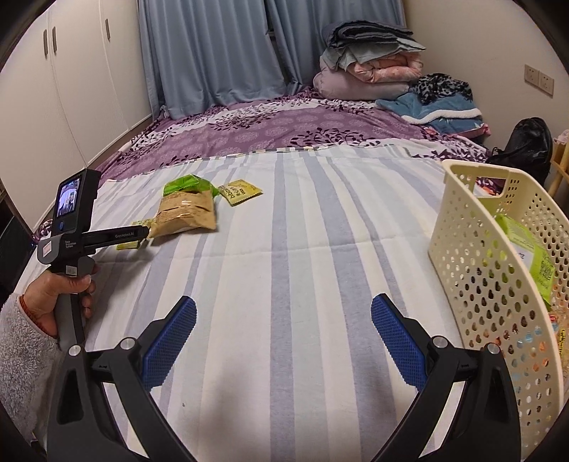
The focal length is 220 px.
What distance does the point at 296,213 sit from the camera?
0.29 m

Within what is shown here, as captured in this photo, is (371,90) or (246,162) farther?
(371,90)

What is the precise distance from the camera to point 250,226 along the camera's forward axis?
0.922 feet

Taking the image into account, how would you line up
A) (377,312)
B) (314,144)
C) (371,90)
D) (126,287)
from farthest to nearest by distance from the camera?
(371,90) > (314,144) > (126,287) > (377,312)

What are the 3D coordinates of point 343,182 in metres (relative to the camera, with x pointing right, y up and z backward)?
(0.098, 0.084, -0.342)

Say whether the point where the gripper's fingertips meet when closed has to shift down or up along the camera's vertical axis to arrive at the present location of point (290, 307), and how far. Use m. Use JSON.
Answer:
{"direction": "down", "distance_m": 0.029}

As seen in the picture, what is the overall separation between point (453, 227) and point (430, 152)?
2.053ft

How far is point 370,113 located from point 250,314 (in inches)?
39.12

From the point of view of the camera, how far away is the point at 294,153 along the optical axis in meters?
0.62

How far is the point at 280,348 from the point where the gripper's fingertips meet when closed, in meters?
0.07

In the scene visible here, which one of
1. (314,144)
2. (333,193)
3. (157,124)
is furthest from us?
(157,124)

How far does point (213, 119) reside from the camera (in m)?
1.04

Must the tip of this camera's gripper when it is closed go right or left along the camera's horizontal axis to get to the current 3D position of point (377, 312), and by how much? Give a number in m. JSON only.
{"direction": "right", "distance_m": 0.047}

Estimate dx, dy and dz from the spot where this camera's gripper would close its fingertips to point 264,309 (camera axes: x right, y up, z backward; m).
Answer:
(-0.019, -0.032, -0.062)

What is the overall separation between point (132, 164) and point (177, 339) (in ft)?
3.31

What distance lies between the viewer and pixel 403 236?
0.23 m

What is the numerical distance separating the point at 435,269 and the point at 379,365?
122 millimetres

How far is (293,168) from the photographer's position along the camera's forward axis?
16.44 inches

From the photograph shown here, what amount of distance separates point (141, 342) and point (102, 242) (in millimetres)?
198

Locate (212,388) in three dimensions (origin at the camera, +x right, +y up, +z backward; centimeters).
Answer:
(-5.7, -12.4, -13.7)

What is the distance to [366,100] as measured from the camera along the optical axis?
1060 mm

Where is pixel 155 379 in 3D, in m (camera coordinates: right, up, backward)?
(-0.048, -0.055, -0.058)

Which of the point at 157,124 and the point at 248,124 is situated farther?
the point at 157,124

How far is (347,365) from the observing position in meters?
0.14

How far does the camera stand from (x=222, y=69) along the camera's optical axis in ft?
3.58

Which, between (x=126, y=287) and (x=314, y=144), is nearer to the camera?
(x=126, y=287)

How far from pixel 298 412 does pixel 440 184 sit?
0.40 metres
